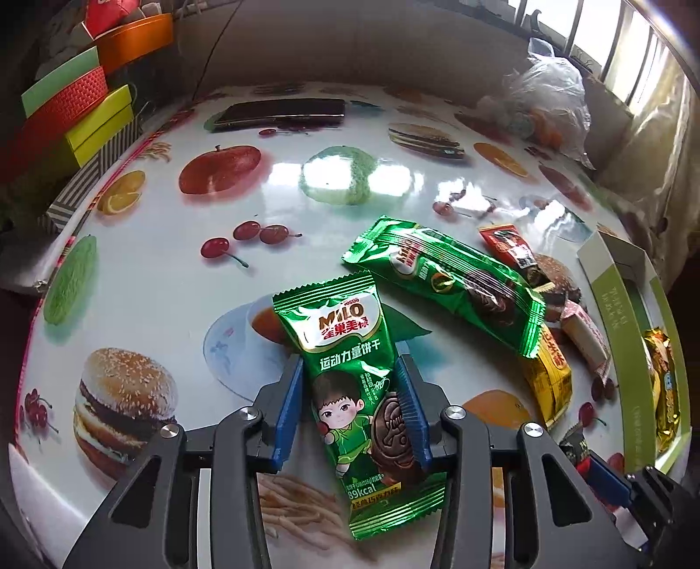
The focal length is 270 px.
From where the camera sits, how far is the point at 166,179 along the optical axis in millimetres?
203

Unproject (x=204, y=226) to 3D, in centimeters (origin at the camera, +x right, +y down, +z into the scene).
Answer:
(-10.6, -5.0, 17.4)

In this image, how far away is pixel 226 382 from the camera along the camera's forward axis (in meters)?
0.122

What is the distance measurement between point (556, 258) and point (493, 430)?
20.0 centimetres

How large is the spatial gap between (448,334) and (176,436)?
0.140 m

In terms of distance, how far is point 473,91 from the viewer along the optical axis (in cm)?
37.8

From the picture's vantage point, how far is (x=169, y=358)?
0.407ft

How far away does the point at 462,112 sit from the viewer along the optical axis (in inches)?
13.87

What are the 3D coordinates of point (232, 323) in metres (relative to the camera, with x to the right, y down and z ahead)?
(-0.064, 0.016, 0.139)

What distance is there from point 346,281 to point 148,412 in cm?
13.5

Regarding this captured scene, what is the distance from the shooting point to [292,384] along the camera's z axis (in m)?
0.097

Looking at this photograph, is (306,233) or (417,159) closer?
(306,233)

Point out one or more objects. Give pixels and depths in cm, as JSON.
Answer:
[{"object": "green Milo biscuit packet", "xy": [354, 384], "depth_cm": 11.1}, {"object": "round table", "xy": [175, 272], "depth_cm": 15.2}, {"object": "phone", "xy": [279, 111], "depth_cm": 26.9}]

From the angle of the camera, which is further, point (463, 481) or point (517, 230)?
point (517, 230)

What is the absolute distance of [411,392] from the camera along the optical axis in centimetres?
9.0

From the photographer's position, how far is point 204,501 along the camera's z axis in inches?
3.53

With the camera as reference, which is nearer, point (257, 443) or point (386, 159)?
point (257, 443)

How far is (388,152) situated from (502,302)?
0.612 ft
